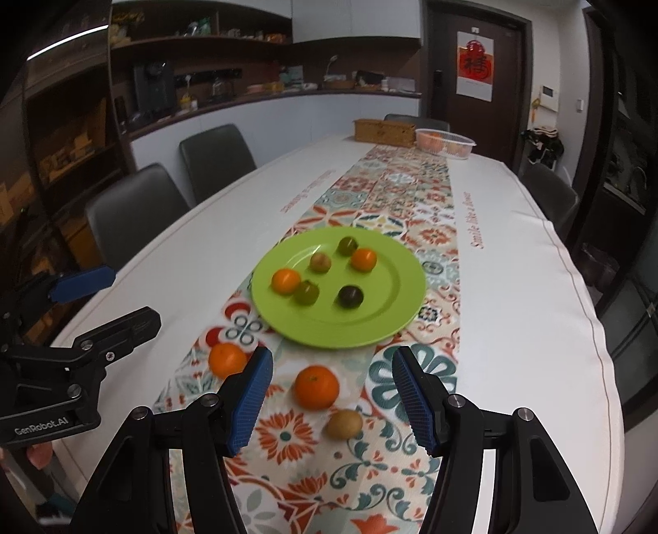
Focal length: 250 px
**Question:** Where along the depth axis is the brown kiwi-like fruit located at (344, 423), counting from the camera?
(a) 18.1 centimeters (b) 37.2 centimeters
**Answer:** a

**Question:** Tell me how far into the scene the long white table located at (514, 288) sits, measured from the camera.
(a) 31.6 centimeters (b) 14.6 centimeters (c) 3.1 centimeters (d) 6.8 centimeters
**Answer:** a

**Question:** How far is the green plate located at (383, 312) from where the picture was taken?
(a) 27.8 centimeters (b) 97.5 centimeters (c) 64.2 centimeters (d) 42.3 centimeters
**Answer:** a

**Question:** From the camera, how far is pixel (462, 244)?
(a) 11.0 centimeters (b) 39.6 centimeters (c) 20.9 centimeters (d) 75.0 centimeters
**Answer:** b

**Question:** In this picture, how far from the camera is pixel (343, 105)?
(a) 101.3 centimeters (b) 165.7 centimeters (c) 443.3 centimeters (d) 271.0 centimeters
**Answer:** b

